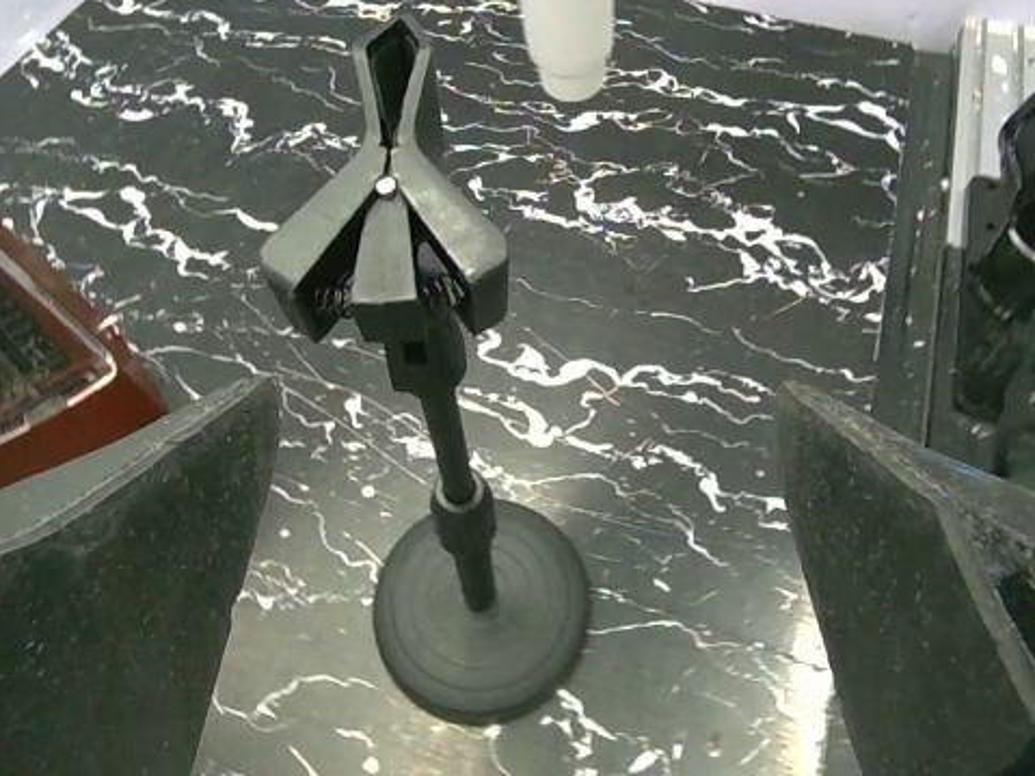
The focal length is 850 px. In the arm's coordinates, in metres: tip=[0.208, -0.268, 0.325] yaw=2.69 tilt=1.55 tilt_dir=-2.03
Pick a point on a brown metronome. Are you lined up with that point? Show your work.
Brown metronome: pixel (35, 379)
Spot straight below the gripper: (537, 751)
Offset right in the image ≈ -0.251 m
Offset up in the image ≈ 0.152 m
Image right, in the arm's axes = (cos(yaw), sin(yaw)) = (cos(2.69), sin(2.69)) = (-0.900, 0.436)
Image up, in the arm's axes = (-sin(yaw), cos(yaw)) = (-0.436, -0.900)
Move = offset right × image right + offset up × image up = -0.251 × (-0.900, 0.436) + 0.152 × (-0.436, -0.900) = (0.160, -0.246) m
Goal = tip + move = (0.208, -0.268) + (0.160, -0.246) = (0.368, -0.514) m
Distance to move = √(0.160² + (-0.246)²) = 0.293 m
Lined up (within 0.02 m)? 0.293 ≥ 0.02, so no
